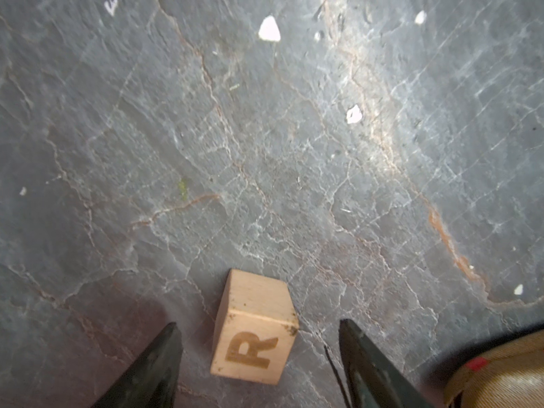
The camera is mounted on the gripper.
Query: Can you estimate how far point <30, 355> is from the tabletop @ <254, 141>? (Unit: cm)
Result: Estimated: 15.3 cm.
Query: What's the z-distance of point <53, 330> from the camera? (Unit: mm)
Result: It's 110 mm away.
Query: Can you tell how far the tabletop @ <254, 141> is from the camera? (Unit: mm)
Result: The tabletop @ <254, 141> sits about 101 mm away.
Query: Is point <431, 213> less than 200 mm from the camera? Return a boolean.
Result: true
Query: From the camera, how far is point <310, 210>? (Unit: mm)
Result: About 113 mm.
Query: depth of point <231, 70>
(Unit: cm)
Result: It's about 9.3 cm away.
